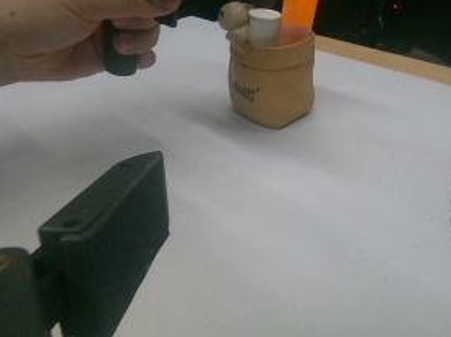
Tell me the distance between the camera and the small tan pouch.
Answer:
The camera is 11 inches from the small tan pouch.
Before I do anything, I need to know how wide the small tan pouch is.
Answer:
Close to 3 inches.
